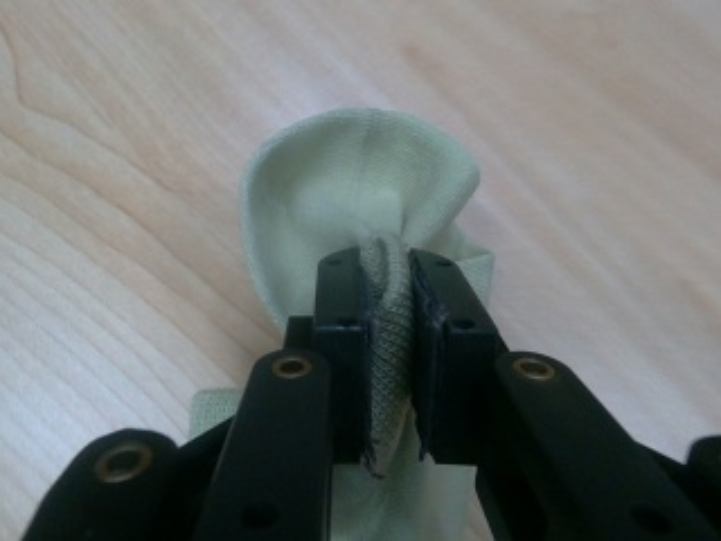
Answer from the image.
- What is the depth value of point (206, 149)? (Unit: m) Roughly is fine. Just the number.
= 0.15
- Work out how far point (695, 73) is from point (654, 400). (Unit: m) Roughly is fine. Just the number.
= 0.12
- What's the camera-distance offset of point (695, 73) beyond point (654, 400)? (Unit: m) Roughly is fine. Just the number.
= 0.03
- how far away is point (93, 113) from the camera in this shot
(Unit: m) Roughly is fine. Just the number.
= 0.15
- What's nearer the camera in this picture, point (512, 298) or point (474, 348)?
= point (474, 348)
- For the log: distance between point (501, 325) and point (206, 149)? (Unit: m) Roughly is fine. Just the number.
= 0.11
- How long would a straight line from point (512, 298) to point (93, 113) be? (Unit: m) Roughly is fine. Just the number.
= 0.14
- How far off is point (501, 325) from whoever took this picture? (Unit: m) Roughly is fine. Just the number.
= 0.15
